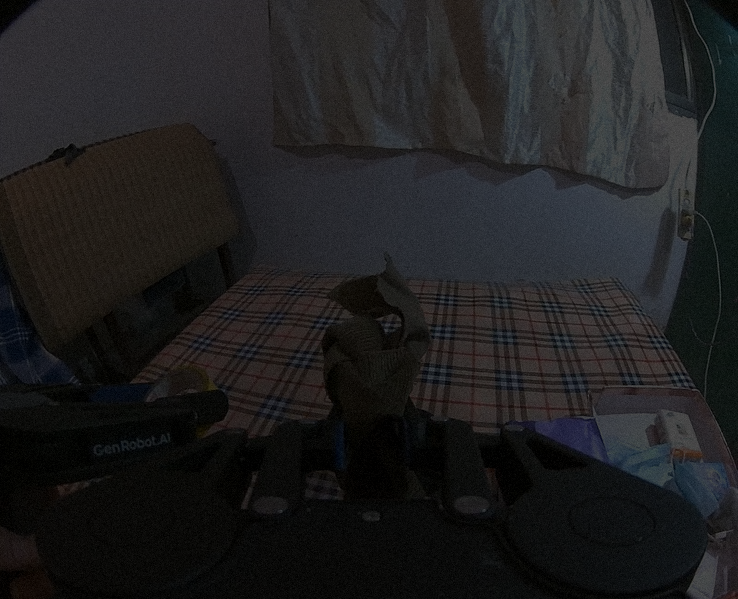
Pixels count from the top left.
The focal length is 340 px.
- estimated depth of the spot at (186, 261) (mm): 916
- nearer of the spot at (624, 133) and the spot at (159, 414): spot at (159, 414)
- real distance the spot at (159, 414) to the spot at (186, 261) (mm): 954
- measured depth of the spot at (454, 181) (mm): 966
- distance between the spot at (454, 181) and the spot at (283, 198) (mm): 598
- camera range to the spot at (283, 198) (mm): 1150
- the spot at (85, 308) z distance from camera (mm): 638
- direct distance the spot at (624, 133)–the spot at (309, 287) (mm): 1005
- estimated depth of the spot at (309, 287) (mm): 696
